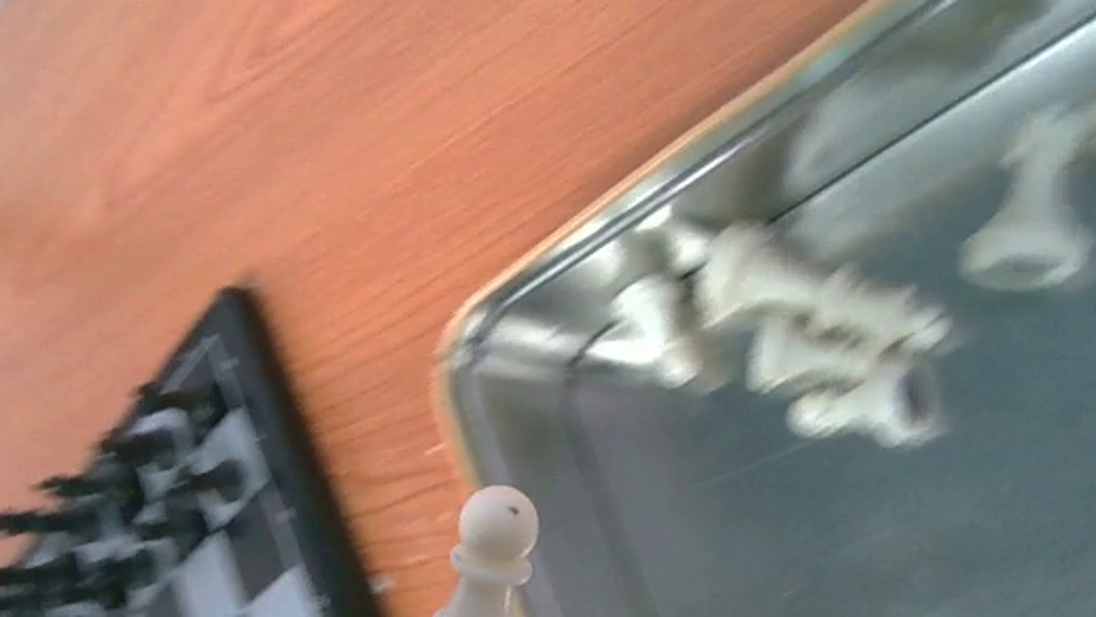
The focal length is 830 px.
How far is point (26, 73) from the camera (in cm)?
48.5
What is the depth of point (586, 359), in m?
0.213
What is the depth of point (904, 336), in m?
0.158
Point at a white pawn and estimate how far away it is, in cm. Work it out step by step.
Location: (1035, 244)
Endpoints: (1027, 124), (1027, 289)
Apparent size = 289 - 124 = 165 px
Physical size ≈ 3.1 cm
Depth = focal length × physical size / apparent size = 830 × 3.1 / 165 = 15.6 cm
